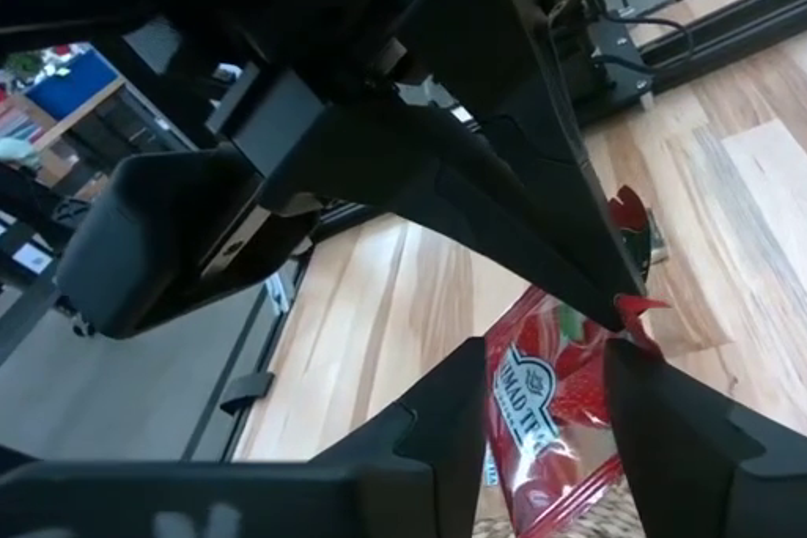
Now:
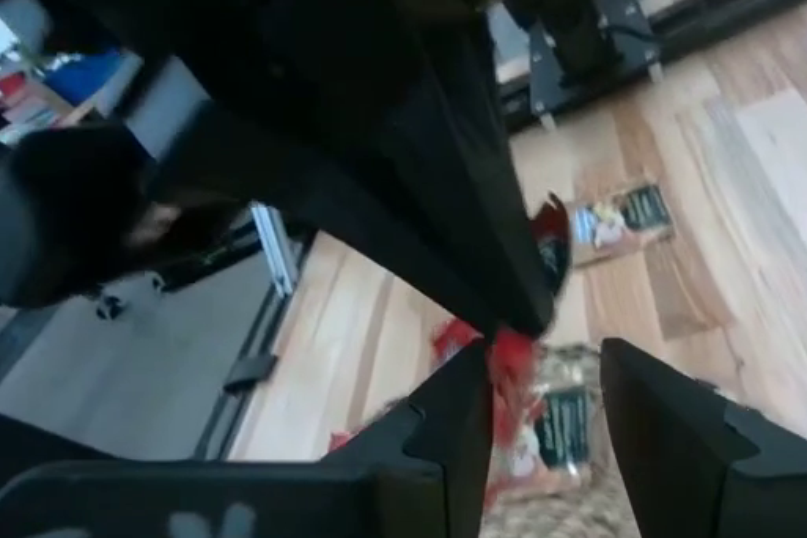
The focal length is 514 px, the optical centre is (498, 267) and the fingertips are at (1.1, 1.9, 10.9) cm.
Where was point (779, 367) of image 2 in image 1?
[770, 384]
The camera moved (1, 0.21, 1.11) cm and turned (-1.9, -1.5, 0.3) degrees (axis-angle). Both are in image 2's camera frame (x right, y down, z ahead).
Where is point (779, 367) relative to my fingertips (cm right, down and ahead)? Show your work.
Match in image 1: (770, 384)
Lens distortion: small
With the camera's turn undone = (770, 384) rotated by (1.9, 1.5, -0.3) degrees = (786, 366)
Parallax in x = 786 − 779 = 7 px, too small to triangulate
Depth by eye ≈ 25.0 cm
Right of the camera = (x − centre x) × depth / focal length = (779 − 498) × 25.0 / 514 = 13.7 cm
Down from the camera = (y − centre y) × depth / focal length = (367 − 267) × 25.0 / 514 = 4.9 cm
From the fingertips = (right, down, depth) − fingertips = (13.7, 4.9, 25.0) − (1.1, 1.9, 10.9) = (12.6, 3.0, 14.1) cm
Between the fingers? no
